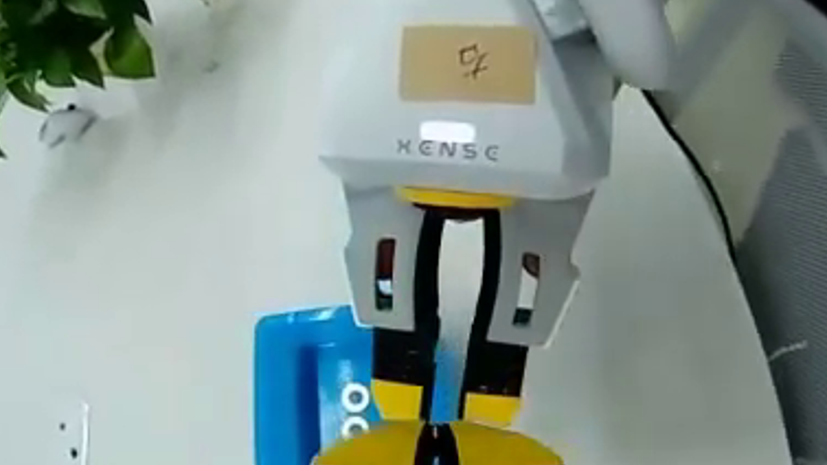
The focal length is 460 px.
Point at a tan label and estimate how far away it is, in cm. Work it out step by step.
Location: (450, 62)
Endpoints: (400, 60), (536, 65)
Size in the image = √((536 - 400)² + (65 - 60)²) = 136 px
True size ≈ 2.5 cm
Distance = focal length × true size / size in the image = 460 × 2.5 / 136 = 8.5 cm
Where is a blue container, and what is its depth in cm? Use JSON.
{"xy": [314, 354], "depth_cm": 32.0}
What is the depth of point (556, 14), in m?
0.083
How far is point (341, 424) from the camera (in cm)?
29.1
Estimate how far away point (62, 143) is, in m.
0.540
